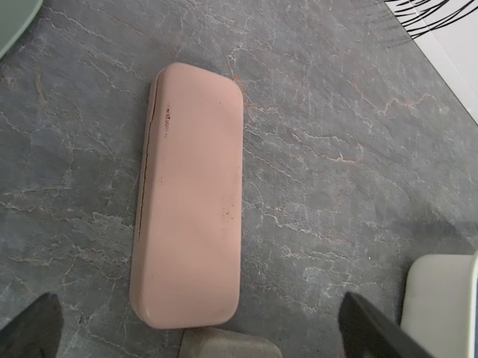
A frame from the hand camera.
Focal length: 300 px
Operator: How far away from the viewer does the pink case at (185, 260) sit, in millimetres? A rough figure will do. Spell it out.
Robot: one hundred ninety millimetres
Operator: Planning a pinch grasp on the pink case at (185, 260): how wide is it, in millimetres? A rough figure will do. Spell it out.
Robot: seventy-two millimetres
